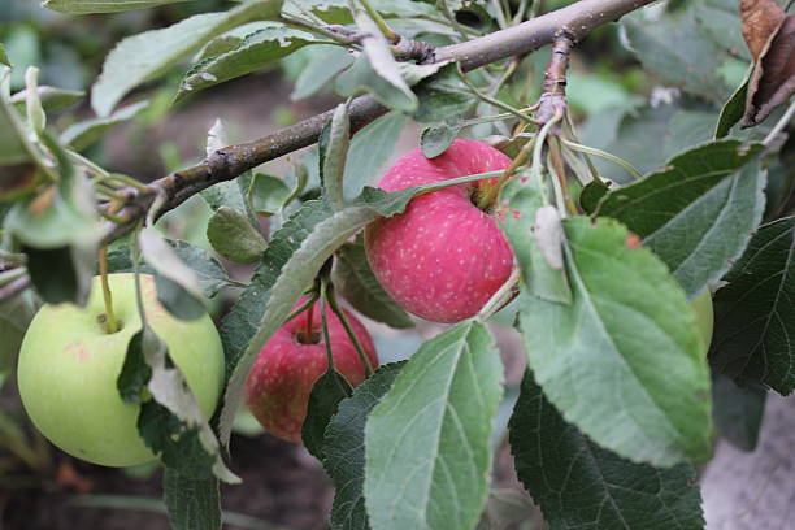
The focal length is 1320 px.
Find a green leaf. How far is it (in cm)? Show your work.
Pixel: (621, 350)
Edge pixels: (567, 220), (673, 464)
Apparent span = sqrt((673 - 567)**2 + (464 - 220)**2) = 266 px
Real span ~ 7.4 cm
Distance = focal length * real span / apparent span = 1320 * 7.4 / 266 = 36.7 cm
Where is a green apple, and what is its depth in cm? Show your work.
Pixel: (95, 365)
Edge pixels: (25, 407), (214, 326)
Apparent span = sqrt((214 - 25)**2 + (407 - 326)**2) = 206 px
Real span ~ 6.5 cm
Distance = focal length * real span / apparent span = 1320 * 6.5 / 206 = 41.7 cm
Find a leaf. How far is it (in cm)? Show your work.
Pixel: (289, 287)
Edge pixels: (218, 428), (366, 189)
Apparent span = sqrt((366 - 218)**2 + (428 - 189)**2) = 281 px
Real span ~ 9.1 cm
Distance = focal length * real span / apparent span = 1320 * 9.1 / 281 = 42.7 cm
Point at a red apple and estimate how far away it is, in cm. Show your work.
Pixel: (441, 237)
Edge pixels: (433, 320), (455, 140)
Apparent span = sqrt((455 - 433)**2 + (320 - 140)**2) = 181 px
Real span ~ 5.9 cm
Distance = focal length * real span / apparent span = 1320 * 5.9 / 181 = 43.0 cm
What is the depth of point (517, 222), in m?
0.391
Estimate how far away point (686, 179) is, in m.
0.400
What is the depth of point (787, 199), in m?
0.627
